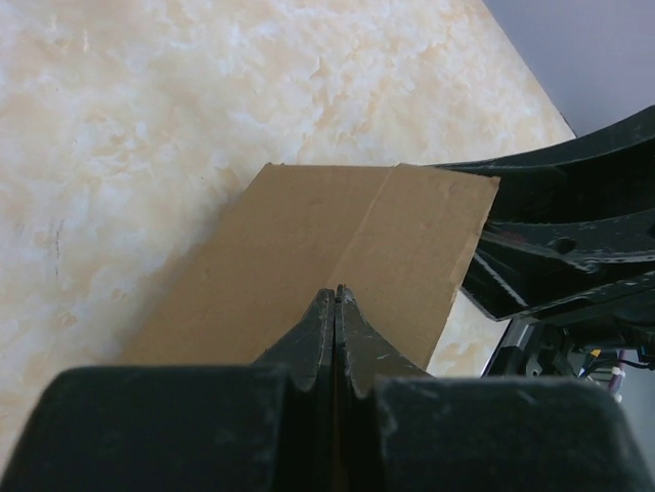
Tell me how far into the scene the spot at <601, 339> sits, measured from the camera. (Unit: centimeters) 39.2
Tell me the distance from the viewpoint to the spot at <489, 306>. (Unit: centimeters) 21.4
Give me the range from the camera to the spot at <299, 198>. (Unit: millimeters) 222
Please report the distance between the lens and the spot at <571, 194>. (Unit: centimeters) 20.3
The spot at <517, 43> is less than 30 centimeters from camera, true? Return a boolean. False
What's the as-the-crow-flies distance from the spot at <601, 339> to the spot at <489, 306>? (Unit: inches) 10.3
